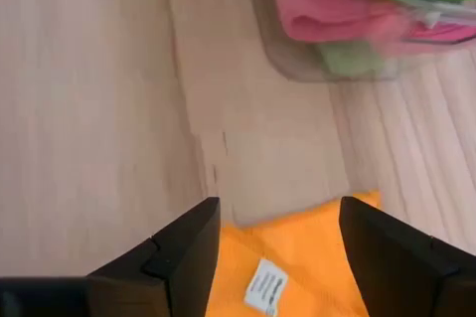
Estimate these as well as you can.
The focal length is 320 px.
(1) Which way and how far, horizontally and vertically, to line the fingers up with the small white label seen at [265, 287]? Roughly is fine.
Solution: Left: 0 centimeters / down: 9 centimeters
(2) Given the gripper's current pointing direction, how far ahead of the fingertips is the small white label seen at [265, 287]? Roughly is fine.
Solution: Approx. 6 centimeters
